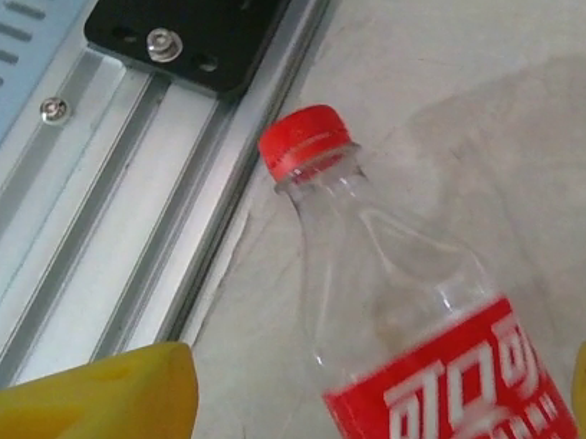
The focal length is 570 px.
If the arm swaps the places of the red bottle cap seen at <308, 132> and the red-capped bottle seen at <448, 411>, which way does the red bottle cap seen at <308, 132> travel in the image, right or left? right
If the picture were rotated 90 degrees clockwise, would the red-capped bottle seen at <448, 411> appear above or below the red bottle cap seen at <308, 132>? below
Scanning upward from the bottom edge of the image, which of the red bottle cap seen at <308, 132> or the red-capped bottle seen at <448, 411> do you hit first? the red-capped bottle
